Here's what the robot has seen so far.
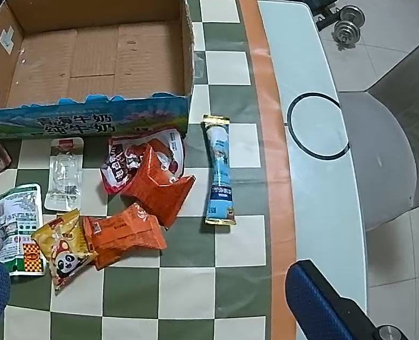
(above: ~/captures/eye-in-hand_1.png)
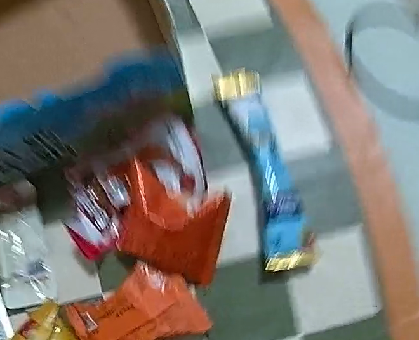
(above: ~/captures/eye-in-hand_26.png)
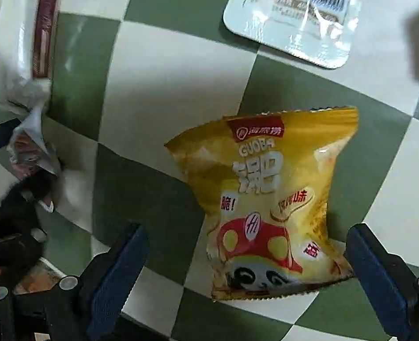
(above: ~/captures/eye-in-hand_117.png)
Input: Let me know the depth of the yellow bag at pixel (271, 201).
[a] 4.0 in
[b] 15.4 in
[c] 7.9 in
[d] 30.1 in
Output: a
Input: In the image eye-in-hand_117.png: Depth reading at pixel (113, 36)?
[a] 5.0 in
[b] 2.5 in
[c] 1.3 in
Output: a
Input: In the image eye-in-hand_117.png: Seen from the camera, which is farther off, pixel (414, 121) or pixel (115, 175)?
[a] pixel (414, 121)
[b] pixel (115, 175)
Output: b
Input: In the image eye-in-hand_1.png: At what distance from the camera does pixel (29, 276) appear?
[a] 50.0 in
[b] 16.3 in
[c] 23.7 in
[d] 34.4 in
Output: b
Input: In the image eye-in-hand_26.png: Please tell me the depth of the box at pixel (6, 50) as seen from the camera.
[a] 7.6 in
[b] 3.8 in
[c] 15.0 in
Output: c
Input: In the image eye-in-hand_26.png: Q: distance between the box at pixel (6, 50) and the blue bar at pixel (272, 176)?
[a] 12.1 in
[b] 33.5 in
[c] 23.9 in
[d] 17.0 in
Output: a
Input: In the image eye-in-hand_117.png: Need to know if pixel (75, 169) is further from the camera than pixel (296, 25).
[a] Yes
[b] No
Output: a
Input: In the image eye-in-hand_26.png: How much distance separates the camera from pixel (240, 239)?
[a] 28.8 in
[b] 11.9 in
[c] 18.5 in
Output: b
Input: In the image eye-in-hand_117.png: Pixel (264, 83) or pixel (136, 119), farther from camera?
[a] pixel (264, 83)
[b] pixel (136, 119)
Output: b
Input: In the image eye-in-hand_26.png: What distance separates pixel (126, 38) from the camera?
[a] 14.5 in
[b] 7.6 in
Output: a
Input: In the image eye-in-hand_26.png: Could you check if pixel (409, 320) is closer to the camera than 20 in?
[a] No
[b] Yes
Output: b
